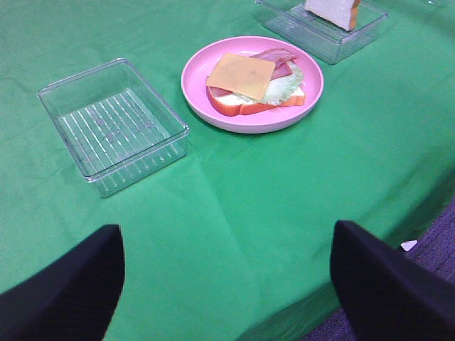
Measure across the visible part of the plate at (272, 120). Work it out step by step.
Actual span ≈ 20.7 cm
Edges: (181, 84), (323, 84)
Span in pixels = 323 − 181 = 142 px
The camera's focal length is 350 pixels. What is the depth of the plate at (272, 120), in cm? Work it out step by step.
Distance = focal length × actual span / span in pixels = 350 × 20.7 / 142 = 51.0 cm
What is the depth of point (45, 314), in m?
0.071
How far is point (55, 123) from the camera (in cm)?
45.4
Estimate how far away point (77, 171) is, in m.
0.453
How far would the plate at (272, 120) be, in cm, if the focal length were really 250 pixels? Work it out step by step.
Distance = focal length × actual span / span in pixels = 250 × 20.7 / 142 = 36.4 cm
